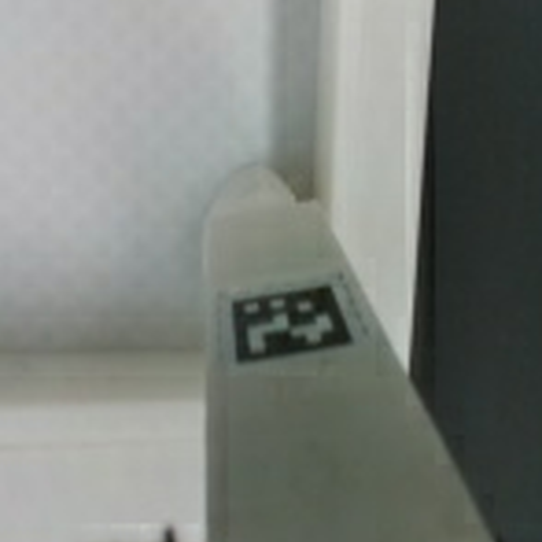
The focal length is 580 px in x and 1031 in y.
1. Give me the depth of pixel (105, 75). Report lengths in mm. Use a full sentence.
Pixel (105, 75) appears at a camera distance of 179 millimetres.
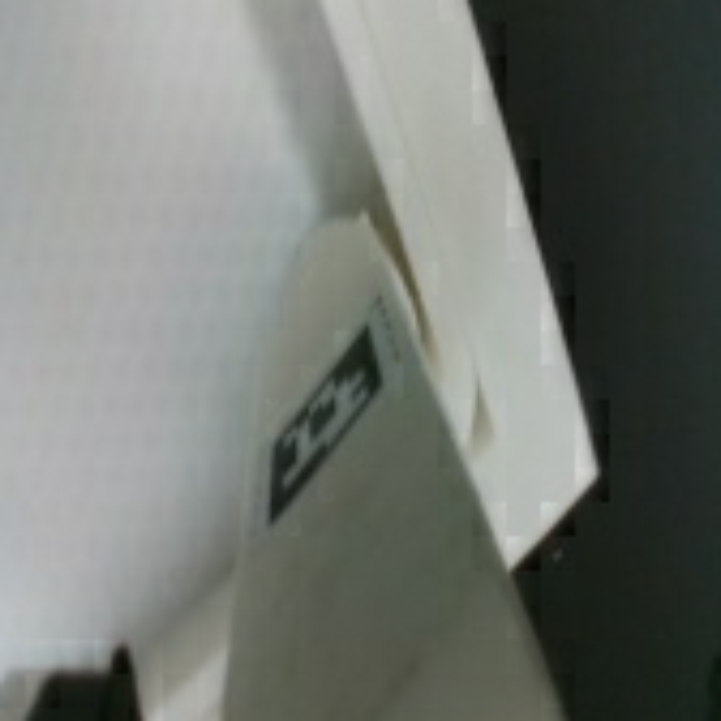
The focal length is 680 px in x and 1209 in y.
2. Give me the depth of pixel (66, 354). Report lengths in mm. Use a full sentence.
Pixel (66, 354) appears at a camera distance of 181 millimetres.
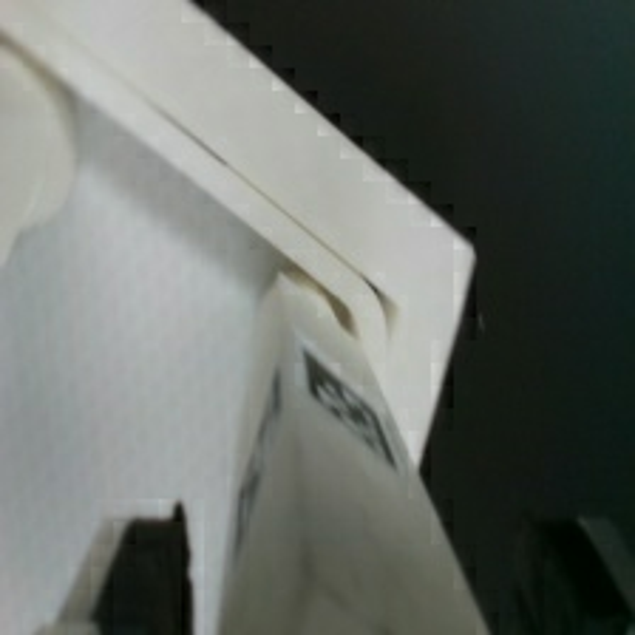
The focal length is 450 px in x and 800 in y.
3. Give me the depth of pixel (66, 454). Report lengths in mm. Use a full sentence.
Pixel (66, 454) appears at a camera distance of 173 millimetres.
